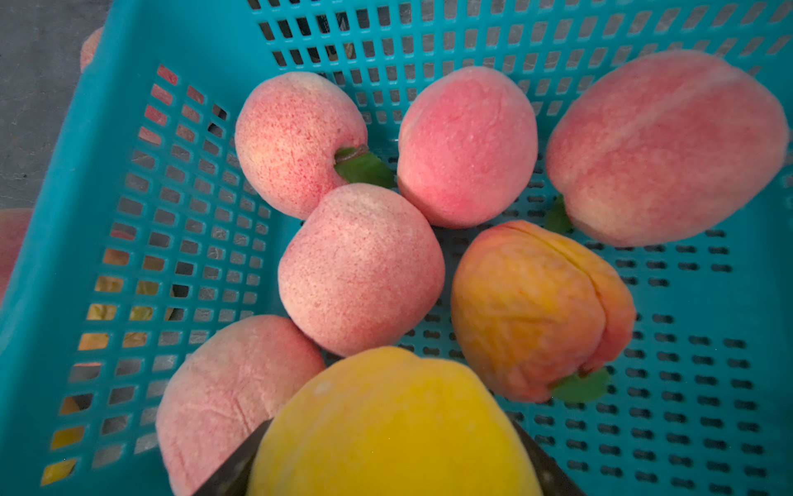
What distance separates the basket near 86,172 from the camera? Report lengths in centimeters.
10.7 cm, roughly.

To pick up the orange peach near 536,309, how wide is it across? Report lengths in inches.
The orange peach near 536,309: about 2.6 in.

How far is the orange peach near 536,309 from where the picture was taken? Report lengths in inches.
4.0 in.

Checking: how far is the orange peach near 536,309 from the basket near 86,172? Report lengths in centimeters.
About 17.8 cm.

